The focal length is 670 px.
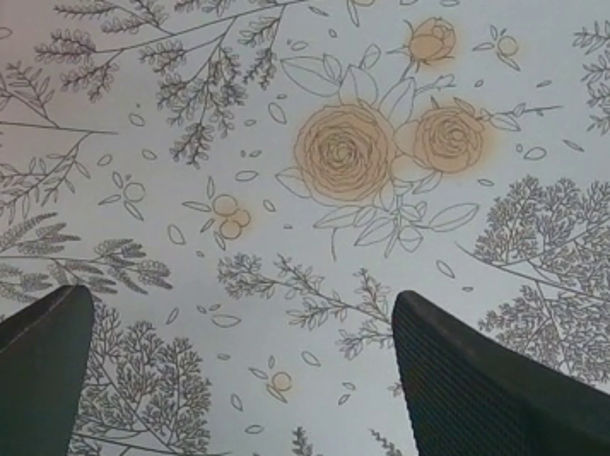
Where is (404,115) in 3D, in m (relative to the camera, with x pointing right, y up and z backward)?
(0.038, 0.044, -0.267)

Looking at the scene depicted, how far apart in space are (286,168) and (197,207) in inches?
1.51

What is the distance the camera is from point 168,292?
0.261 meters

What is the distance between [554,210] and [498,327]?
5.0 cm

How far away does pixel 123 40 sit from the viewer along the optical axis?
0.266 metres

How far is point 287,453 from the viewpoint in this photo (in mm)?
258

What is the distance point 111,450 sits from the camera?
0.256 meters

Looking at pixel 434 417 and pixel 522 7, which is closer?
pixel 434 417

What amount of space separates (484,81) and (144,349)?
0.170 m

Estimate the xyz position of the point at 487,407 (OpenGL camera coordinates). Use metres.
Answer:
(0.025, -0.024, -0.093)

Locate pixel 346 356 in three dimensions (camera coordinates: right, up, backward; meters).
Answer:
(0.015, -0.049, -0.261)

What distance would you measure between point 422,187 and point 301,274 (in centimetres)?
5.8

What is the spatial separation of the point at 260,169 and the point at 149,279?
61mm

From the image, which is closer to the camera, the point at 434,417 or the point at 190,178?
the point at 434,417

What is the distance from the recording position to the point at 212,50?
26.7 centimetres

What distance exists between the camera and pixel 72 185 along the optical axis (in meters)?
0.262

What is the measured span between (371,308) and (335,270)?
0.065ft

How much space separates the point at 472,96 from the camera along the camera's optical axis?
26.9 cm

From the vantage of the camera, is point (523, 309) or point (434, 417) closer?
point (434, 417)

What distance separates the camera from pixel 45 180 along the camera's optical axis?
0.262 meters

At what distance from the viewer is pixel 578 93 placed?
270 mm
